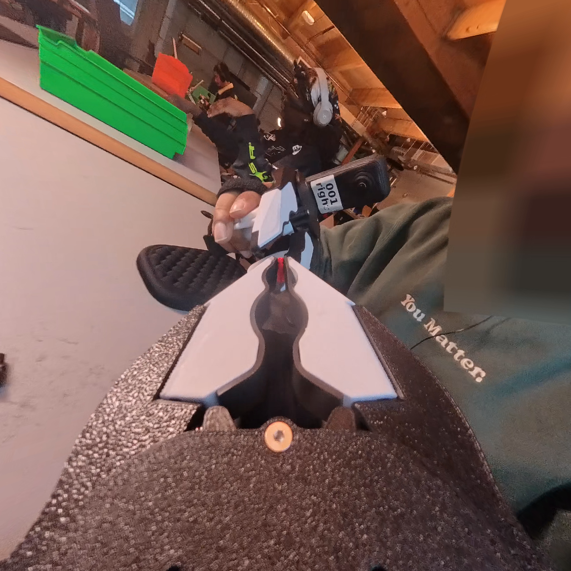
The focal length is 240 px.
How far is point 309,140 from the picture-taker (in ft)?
3.183

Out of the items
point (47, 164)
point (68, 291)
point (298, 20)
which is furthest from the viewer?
point (298, 20)

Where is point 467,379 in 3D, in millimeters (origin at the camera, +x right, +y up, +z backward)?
(184, -95, -242)

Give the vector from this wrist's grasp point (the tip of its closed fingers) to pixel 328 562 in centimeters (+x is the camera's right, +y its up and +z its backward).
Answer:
(0.7, -5.7, 11.5)

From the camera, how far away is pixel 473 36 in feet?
9.828

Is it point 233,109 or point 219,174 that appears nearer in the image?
point 233,109

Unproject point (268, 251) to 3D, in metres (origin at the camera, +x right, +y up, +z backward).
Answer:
(-0.017, 0.034, -0.240)

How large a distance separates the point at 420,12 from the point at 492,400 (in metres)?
4.428

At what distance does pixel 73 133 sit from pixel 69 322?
526mm

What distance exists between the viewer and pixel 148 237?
1.265 feet

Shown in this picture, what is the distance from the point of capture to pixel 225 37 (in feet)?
15.748

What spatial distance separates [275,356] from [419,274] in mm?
223

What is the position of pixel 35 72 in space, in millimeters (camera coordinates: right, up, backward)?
(-585, 498, -561)

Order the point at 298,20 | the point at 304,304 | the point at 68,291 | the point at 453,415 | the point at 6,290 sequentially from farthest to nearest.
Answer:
the point at 298,20 → the point at 68,291 → the point at 6,290 → the point at 304,304 → the point at 453,415

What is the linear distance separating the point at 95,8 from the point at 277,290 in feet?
11.477

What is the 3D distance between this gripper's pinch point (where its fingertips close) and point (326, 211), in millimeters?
156

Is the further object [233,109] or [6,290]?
[233,109]

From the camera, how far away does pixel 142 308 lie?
0.906 feet

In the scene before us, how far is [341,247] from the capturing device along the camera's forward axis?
1.454ft

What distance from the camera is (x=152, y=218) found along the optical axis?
1.425 ft

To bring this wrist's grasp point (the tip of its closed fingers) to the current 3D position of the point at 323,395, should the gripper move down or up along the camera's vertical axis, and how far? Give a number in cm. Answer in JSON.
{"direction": "down", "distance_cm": 4.6}

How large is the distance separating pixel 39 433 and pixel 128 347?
85mm

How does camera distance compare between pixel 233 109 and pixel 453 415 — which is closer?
pixel 453 415

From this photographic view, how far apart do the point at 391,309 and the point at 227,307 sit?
0.289 meters

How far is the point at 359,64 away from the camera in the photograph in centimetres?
454.8

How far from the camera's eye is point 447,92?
329.6cm

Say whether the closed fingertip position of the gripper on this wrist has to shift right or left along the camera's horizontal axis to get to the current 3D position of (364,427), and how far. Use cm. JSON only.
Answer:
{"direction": "right", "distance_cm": 1.9}
